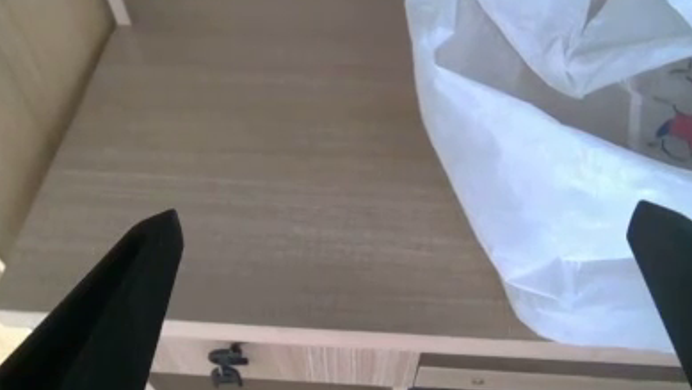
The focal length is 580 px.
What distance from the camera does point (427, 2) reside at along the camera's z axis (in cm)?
37.0

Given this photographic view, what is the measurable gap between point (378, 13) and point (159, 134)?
26.9 centimetres

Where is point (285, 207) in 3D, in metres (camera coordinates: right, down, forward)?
(-0.048, 0.012, 0.479)

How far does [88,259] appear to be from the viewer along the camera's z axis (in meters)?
0.447

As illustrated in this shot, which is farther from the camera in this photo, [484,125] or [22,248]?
[22,248]

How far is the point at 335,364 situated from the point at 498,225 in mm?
226

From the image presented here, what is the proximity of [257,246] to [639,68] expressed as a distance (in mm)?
335

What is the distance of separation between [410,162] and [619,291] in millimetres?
209

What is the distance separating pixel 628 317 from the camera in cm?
36.2

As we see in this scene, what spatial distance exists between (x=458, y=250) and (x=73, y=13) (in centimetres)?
41.3

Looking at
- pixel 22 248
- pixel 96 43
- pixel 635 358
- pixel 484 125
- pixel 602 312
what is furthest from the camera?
pixel 96 43

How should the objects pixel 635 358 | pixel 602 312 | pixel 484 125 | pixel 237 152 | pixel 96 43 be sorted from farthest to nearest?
pixel 96 43, pixel 237 152, pixel 635 358, pixel 602 312, pixel 484 125

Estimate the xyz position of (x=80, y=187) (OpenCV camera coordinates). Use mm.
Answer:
(-219, -5, 491)

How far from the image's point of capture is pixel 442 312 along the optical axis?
42.0 centimetres

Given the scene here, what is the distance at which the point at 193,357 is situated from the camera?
0.483 meters

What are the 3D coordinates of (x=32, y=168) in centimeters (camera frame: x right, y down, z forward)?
(-27.2, -2.2, 51.7)

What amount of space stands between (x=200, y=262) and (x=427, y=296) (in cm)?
17.4

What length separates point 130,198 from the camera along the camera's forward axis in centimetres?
48.3

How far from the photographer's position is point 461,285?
1.424 ft

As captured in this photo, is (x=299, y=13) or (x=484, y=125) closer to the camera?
(x=484, y=125)

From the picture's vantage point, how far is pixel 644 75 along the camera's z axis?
54.2 cm

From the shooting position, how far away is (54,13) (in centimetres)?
53.5

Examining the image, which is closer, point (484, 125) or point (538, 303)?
point (484, 125)
